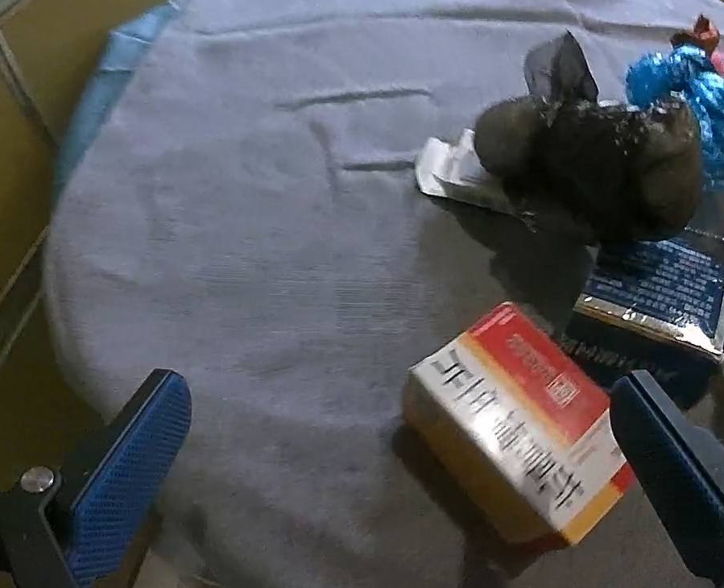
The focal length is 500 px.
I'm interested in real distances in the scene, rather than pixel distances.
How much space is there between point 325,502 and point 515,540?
0.250ft

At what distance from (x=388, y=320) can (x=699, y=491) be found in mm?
174

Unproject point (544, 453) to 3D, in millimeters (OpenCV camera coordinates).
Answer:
(57, 53, 147)

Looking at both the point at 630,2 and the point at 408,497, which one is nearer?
the point at 408,497

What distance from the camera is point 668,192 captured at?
15.8 cm

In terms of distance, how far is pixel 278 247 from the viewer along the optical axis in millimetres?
258

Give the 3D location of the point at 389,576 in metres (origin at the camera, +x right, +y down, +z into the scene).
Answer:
(0.009, 0.112, 0.173)

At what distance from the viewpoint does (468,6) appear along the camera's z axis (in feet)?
1.22

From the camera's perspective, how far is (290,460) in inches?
7.90

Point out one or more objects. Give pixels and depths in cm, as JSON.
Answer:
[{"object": "orange-and-white cardboard box", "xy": [519, 453], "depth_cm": 14.7}]

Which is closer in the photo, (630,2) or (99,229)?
(99,229)

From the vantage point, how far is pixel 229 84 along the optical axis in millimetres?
339

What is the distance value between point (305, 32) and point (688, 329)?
1.166 ft

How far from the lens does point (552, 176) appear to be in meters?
0.20

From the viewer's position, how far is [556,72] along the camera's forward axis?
0.20 metres

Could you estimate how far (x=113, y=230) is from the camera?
27.4 cm

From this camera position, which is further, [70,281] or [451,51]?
[451,51]

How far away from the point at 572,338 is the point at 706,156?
0.11 m
